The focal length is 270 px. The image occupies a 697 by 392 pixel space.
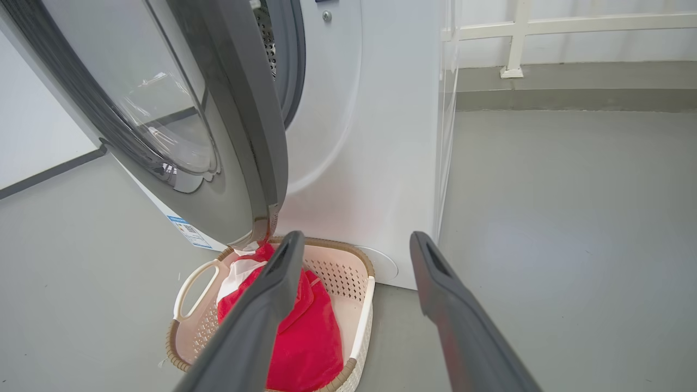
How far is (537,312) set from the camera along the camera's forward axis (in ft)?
1.379

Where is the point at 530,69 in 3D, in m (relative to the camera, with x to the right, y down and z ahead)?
(0.689, -0.473, 0.982)

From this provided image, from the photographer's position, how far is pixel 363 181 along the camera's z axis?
33.2cm

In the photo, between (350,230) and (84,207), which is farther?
(84,207)

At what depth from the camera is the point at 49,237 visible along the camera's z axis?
917 millimetres

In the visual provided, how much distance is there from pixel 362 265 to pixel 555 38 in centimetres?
114.7

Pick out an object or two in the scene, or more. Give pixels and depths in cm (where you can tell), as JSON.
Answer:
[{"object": "clothes", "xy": [305, 326], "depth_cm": 39.0}, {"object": "white railing", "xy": [512, 32], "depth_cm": 87.1}, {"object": "door", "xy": [239, 164]}, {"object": "basket", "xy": [174, 360], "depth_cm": 35.5}]

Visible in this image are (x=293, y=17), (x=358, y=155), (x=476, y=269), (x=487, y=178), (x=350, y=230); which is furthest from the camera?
(x=487, y=178)

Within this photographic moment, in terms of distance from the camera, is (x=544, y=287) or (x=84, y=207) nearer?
(x=544, y=287)

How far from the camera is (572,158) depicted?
683 mm

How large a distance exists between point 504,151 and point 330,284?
0.624m

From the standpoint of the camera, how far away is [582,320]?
39.7 cm

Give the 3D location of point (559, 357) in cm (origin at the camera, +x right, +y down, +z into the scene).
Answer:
(30.4, 23.2, 36.7)

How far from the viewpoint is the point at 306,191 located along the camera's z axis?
1.248 feet

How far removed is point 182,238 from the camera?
74.1cm

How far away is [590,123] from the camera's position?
785 millimetres

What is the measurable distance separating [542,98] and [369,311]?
0.955 meters

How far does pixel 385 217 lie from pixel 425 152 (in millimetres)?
117
